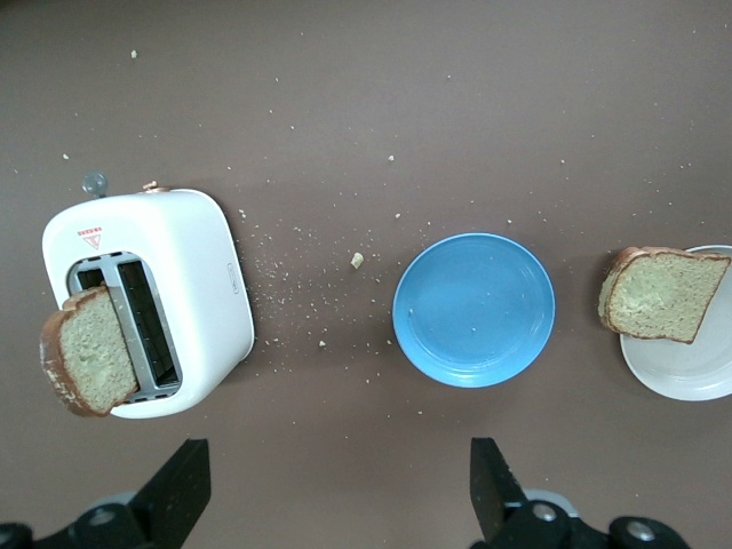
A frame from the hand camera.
Distance, pixel column 382, row 444 to pixel column 503, row 69? Use millimeters.
500 mm

For my depth test, please say which of the white toaster seen at column 183, row 263 and pixel column 574, row 526 is the farther object.
the white toaster seen at column 183, row 263

How far is pixel column 241, row 364 from where the picture was taken? Use millimeters.
599 mm

From where this photo was taken, how far away is pixel column 371, row 253? Use millimeters.
556 mm

Tell me whether pixel column 382, row 444 is closer to the camera than pixel column 503, row 69.
nope

Find the depth of pixel column 173, row 76. Use millimeters.
524 mm

